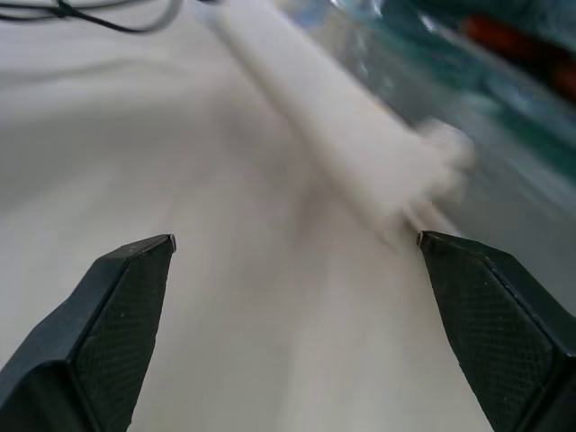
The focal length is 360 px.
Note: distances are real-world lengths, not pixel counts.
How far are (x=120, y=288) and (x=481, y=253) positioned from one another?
0.074 m

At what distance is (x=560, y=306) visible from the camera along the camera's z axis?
0.203ft

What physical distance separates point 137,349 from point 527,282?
3.13 inches

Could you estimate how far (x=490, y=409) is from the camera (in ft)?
0.229

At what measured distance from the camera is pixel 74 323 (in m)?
0.059

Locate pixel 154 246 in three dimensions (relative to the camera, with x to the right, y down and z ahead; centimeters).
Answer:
(-3.1, 0.7, 8.6)

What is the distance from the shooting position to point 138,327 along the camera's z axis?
2.97 inches

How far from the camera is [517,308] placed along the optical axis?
0.207 feet

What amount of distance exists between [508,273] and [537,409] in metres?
0.023

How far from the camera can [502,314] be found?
6.6cm

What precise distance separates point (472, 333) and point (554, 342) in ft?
0.065

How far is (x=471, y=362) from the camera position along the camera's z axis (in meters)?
0.076

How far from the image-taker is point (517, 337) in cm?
6.3

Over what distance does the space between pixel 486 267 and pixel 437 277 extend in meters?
0.023

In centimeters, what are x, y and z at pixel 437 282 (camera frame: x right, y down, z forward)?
(4.1, 1.8, 9.4)

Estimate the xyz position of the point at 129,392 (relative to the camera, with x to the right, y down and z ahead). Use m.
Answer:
(-0.031, 0.036, 0.071)

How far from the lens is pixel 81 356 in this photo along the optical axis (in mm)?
56
